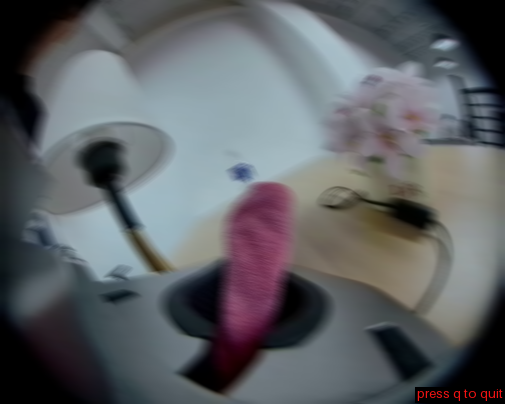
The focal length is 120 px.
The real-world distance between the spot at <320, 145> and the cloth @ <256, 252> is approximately 1047mm.
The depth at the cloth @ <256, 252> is 76mm.
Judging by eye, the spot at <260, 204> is 98mm from the camera.
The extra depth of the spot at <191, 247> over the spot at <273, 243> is 302mm.
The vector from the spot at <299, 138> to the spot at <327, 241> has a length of 875mm.
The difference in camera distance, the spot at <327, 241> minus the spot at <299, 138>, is -644mm.
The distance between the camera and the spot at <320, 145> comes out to 823mm.
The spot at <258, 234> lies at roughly 85mm from the camera.
